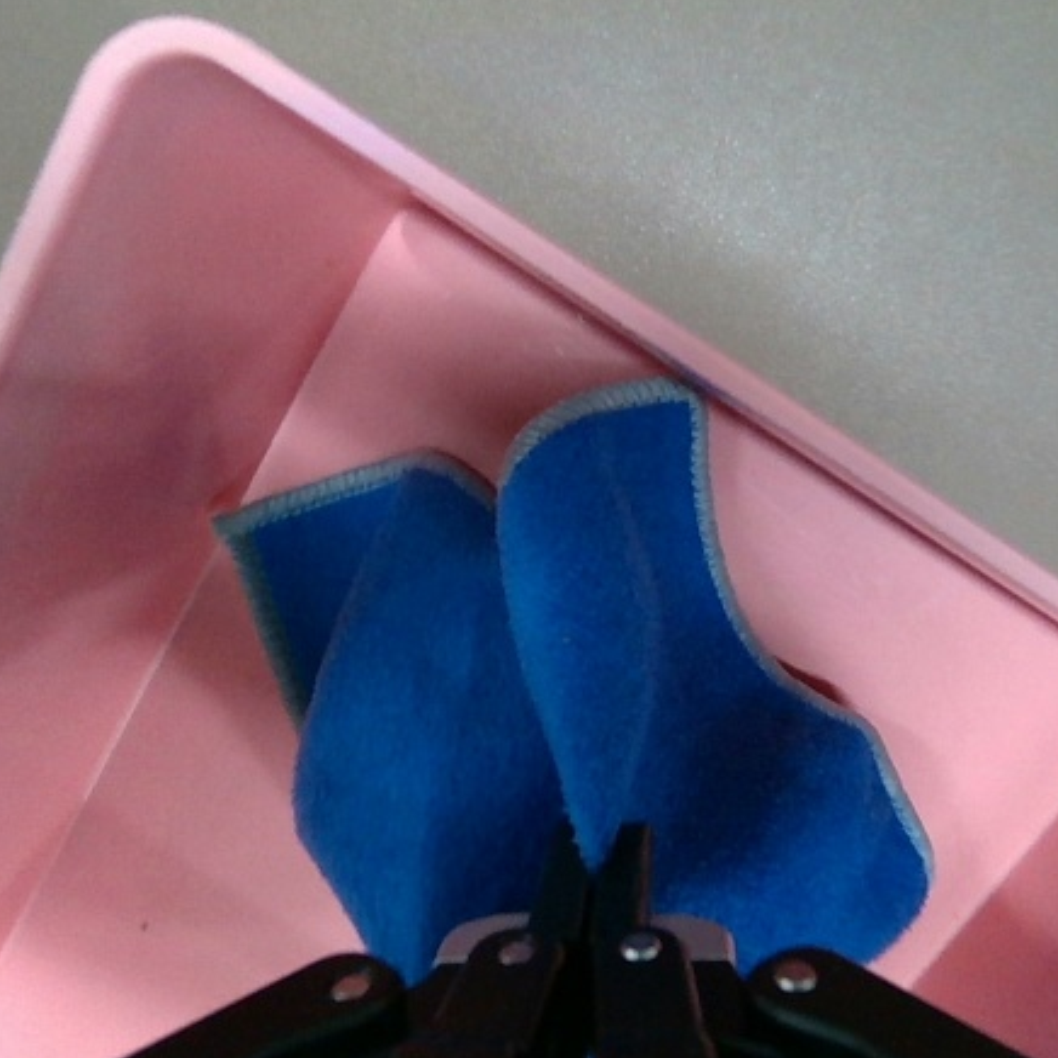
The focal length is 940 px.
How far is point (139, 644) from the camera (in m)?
0.23
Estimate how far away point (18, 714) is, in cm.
19.0
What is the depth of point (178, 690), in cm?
24.1
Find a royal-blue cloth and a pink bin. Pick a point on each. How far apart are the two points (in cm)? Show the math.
Royal-blue cloth: at (549, 658), depth: about 14.6 cm
Pink bin: at (248, 299), depth: about 17.5 cm
Difference in the image plane: about 8.7 cm
Depth difference = 17.5 - 14.6 = 2.9 cm
Straight-line distance = sqrt(difference in the image plane^2 + depth difference^2) = sqrt(8.7^2 + 2.9^2) = 9.2 cm
